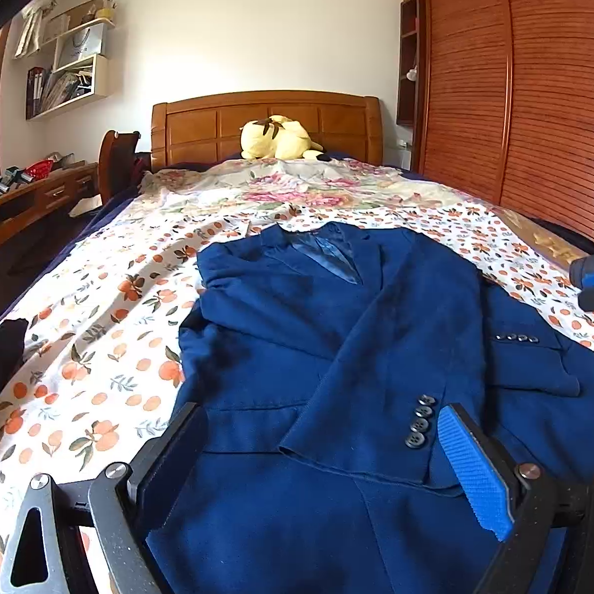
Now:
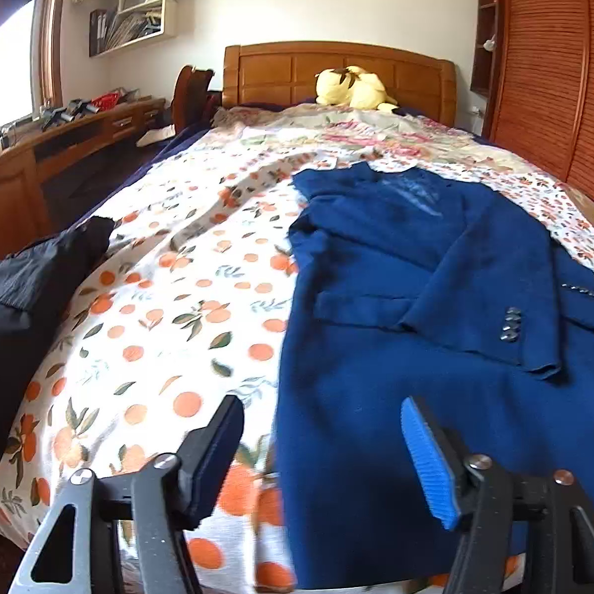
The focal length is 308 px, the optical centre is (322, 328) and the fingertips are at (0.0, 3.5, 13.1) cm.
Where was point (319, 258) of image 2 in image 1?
[202, 367]
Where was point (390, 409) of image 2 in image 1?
[257, 559]
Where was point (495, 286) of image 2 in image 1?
[407, 368]
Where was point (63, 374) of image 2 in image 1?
out of view
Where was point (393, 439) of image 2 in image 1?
[259, 593]
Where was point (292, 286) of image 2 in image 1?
[173, 403]
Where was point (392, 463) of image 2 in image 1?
out of view
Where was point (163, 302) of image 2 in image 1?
[63, 422]
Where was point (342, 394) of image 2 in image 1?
[208, 543]
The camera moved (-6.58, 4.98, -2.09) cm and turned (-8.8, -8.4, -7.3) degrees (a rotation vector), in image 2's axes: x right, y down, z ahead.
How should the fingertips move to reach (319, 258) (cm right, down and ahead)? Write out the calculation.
In image 1: (202, 367)
Lens distortion: too large to triangulate
Estimated depth ≈ 29.8 cm
Right of the camera = (x − centre x) × depth / focal length = (319 − 322) × 29.8 / 308 = -0.3 cm
Down from the camera = (y − centre y) × depth / focal length = (258 − 328) × 29.8 / 308 = -6.8 cm
From the fingertips = (right, down, depth) − fingertips = (-0.3, -6.8, 29.8) − (0.0, 3.5, 13.1) = (-0.3, -10.3, 16.7) cm
Is that point where the fingertips would close? no
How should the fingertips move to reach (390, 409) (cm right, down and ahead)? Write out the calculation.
In image 1: (257, 559)
Lens distortion: too large to triangulate
Estimated depth ≈ 16.5 cm
Right of the camera ≈ 3.8 cm
Down from the camera ≈ 4.5 cm
From the fingertips = (right, down, depth) − fingertips = (3.8, 4.5, 16.5) − (0.0, 3.5, 13.1) = (3.8, 1.0, 3.4) cm
Is that point where the fingertips would close? no
